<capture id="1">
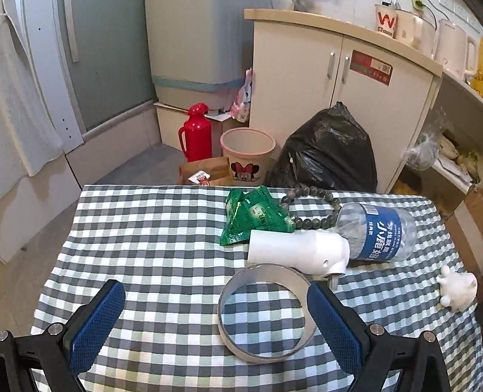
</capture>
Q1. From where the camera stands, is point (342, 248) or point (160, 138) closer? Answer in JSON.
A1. {"value": "point (342, 248)"}

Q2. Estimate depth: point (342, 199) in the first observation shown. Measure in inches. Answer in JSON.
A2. {"value_in": 11.3}

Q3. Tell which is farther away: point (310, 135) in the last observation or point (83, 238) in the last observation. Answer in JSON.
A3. {"value": "point (310, 135) in the last observation"}

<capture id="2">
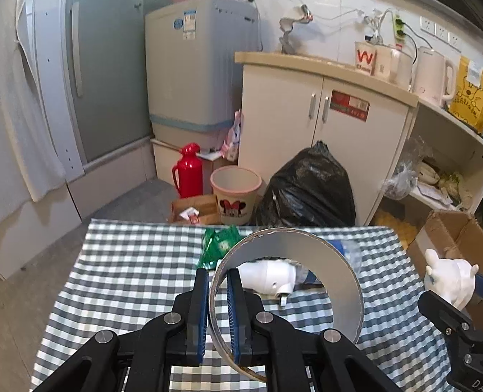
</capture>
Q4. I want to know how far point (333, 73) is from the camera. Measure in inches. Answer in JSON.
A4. {"value_in": 25.9}

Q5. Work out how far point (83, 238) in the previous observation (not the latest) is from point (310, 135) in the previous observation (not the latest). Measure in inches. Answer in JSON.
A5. {"value_in": 28.9}

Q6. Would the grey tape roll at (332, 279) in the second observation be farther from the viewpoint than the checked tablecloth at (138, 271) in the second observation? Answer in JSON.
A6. {"value": false}

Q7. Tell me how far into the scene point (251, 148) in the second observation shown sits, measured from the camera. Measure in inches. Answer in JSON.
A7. {"value_in": 40.6}

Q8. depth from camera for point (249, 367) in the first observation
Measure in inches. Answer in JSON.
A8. {"value_in": 5.4}

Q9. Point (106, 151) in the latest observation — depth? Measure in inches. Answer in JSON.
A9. {"value_in": 41.0}

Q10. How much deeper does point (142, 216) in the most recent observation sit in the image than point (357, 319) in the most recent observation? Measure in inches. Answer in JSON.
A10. {"value_in": 39.0}

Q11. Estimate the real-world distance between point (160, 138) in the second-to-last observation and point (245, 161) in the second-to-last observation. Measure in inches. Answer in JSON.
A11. {"value_in": 27.8}

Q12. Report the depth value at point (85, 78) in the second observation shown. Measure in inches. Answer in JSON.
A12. {"value_in": 30.0}

